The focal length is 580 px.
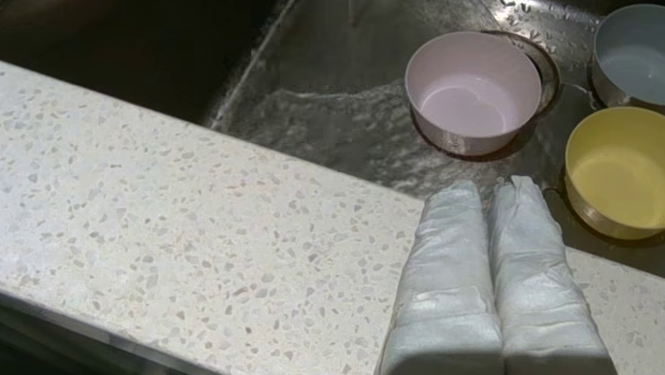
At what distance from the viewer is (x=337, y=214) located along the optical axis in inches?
10.01

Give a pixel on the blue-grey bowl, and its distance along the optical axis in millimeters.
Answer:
[656,57], 554 millimeters

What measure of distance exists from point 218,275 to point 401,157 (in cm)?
32.1

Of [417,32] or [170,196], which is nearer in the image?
[170,196]

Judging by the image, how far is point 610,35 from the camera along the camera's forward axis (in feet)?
1.830

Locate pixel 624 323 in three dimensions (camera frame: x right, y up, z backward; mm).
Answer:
(118, -55, -218)

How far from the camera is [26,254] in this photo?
260 mm

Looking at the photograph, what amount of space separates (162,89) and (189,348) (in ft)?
1.085

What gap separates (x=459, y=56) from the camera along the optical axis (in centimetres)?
56.2

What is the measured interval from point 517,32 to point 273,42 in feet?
0.845

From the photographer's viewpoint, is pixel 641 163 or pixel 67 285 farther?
pixel 641 163

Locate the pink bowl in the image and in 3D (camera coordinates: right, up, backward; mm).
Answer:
[473, 92], at (137, 93, -560)

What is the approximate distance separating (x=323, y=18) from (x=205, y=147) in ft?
1.320

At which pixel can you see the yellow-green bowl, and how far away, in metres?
(636, 171), 0.490 metres

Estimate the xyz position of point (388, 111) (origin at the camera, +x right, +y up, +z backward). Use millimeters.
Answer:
(55, 73, -568)

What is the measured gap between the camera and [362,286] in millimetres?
235

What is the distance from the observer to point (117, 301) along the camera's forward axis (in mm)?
243

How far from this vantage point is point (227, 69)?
0.600 meters

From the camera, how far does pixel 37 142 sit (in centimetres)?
29.1
